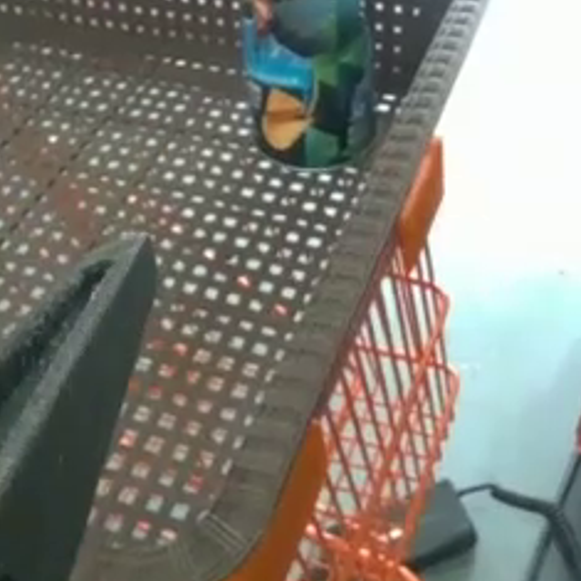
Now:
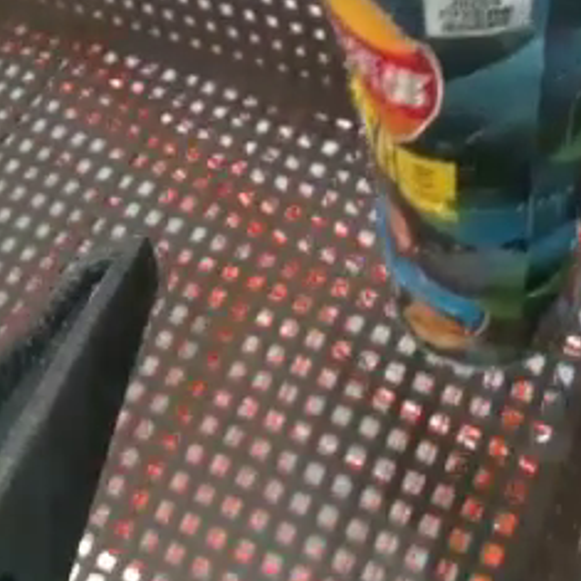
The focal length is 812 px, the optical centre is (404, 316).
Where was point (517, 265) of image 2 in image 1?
[332, 10]
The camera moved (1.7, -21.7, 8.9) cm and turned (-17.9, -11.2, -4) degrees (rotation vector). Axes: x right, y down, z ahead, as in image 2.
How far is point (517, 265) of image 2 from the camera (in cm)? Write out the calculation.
Same point in image 1: (332, 10)
Lens distortion: small
Without the rotation = (332, 10) rotated by (17.9, 11.2, 4) degrees = (530, -333)
Parallax in y = -333 − 265 = -598 px
Pixels from centre = -333 − 316 = -649 px
Depth = (focal length × move down − pixels from centre × move ahead) ÷ parallax = (812 × (-21.7) − (-649) × 8.9) ÷ (-598) = (-17620.4 − (-5776.1)) ÷ (-598) = -11844.3 ÷ (-598) = 19.8 cm
